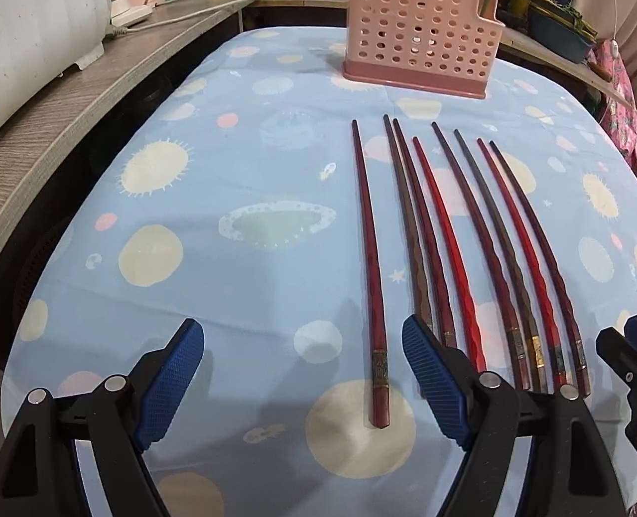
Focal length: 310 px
Question: Could you estimate how far the wooden counter seen at [51, 146] is from the camera? Tell me briefly.
Answer: About 148 millimetres from the camera.

Question: How far is the blue spotted tablecloth seen at [200, 260] from where the picture was taken? Tell me briefly.
Answer: 178 millimetres.

Question: I need the depth offset of the pink perforated holder seen at [419, 29] relative to the spot at pixel [551, 295], please. Tell me briefly.
Answer: Estimated 78 millimetres.

Question: What is the depth value of the spot at pixel [215, 126]? Tell me briefly.
Answer: 252 millimetres.

Question: Am I right that the spot at pixel [359, 261] is closer to the camera than the spot at pixel [225, 395], or not? (yes/no)
Answer: No

Question: How far into the scene is the spot at pixel [553, 342], counting from the camera? Tell me briefly.
Answer: It's 149 millimetres away.

Question: Does the camera see the spot at pixel [442, 388] at a greater distance than the spot at pixel [194, 408]? (yes/no)
Answer: No

Question: Estimate, in the real 3D scene, the distance from the blue spotted tablecloth seen at [200, 260] to the wooden counter seen at [51, 146]. Tell me briefly.
Answer: About 149 millimetres apart.

